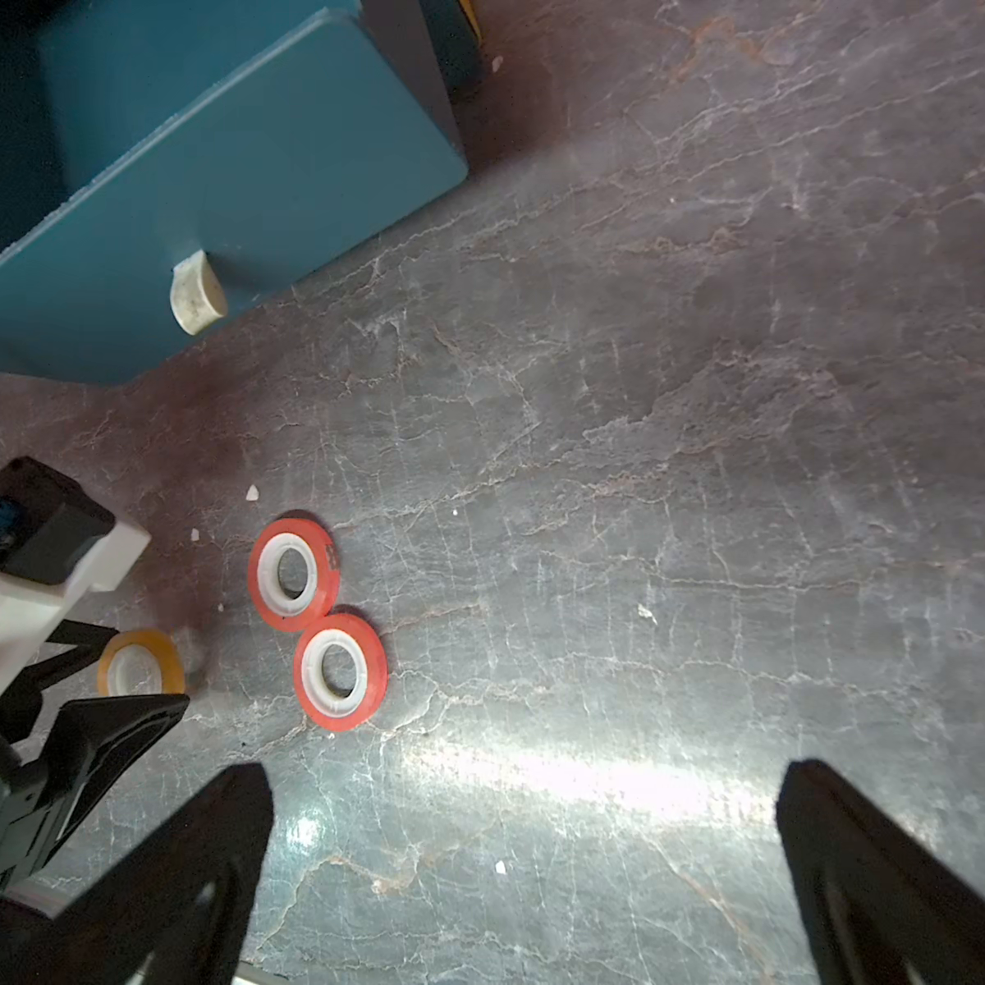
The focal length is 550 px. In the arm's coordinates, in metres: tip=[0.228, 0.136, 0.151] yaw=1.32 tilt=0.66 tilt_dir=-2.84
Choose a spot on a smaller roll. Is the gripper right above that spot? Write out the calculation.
Smaller roll: at (139, 654)
Going straight down, the gripper lands at: (650, 644)
Error right in the picture ≈ -0.266 m
Error up in the picture ≈ -0.020 m
Picture right, in the arm's axes = (cos(yaw), sin(yaw)) = (cos(1.32), sin(1.32)) = (0.248, 0.969)
Picture up, in the arm's axes = (-sin(yaw), cos(yaw)) = (-0.969, 0.248)
Move = error right × picture right + error up × picture up = -0.266 × (0.248, 0.969) + (-0.020) × (-0.969, 0.248) = (-0.047, -0.263) m
Goal = tip + move = (0.228, 0.136) + (-0.047, -0.263) = (0.181, -0.127) m
Length of the move = √((-0.047)² + (-0.263)²) = 0.267 m
Lined up (within 0.02 m)? 0.267 ≥ 0.02, so no
